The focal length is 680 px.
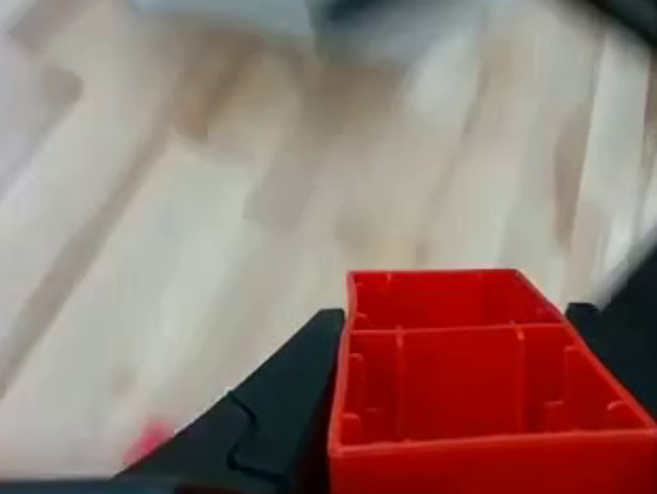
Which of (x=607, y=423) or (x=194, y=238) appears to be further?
(x=194, y=238)

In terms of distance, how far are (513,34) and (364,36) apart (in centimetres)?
13.4

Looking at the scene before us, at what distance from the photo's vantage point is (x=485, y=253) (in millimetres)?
365

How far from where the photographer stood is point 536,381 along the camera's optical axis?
9.1 cm

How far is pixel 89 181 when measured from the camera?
0.972 feet

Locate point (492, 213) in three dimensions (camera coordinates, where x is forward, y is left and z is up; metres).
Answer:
(0.378, -0.093, 0.019)

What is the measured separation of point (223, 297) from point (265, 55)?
0.447 ft

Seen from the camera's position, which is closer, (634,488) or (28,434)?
(634,488)

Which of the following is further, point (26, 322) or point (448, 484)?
point (26, 322)

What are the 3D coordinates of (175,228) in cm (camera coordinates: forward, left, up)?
(30.3, 6.6, 0.9)

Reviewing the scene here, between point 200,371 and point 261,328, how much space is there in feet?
0.105

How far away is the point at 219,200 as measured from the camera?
316 millimetres

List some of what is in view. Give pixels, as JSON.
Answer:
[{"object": "red brick", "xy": [492, 421]}]

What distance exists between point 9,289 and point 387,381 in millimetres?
220

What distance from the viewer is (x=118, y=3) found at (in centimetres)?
33.5

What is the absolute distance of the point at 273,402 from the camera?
75 mm

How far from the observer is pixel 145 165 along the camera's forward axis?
309 millimetres

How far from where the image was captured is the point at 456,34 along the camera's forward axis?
0.425 m
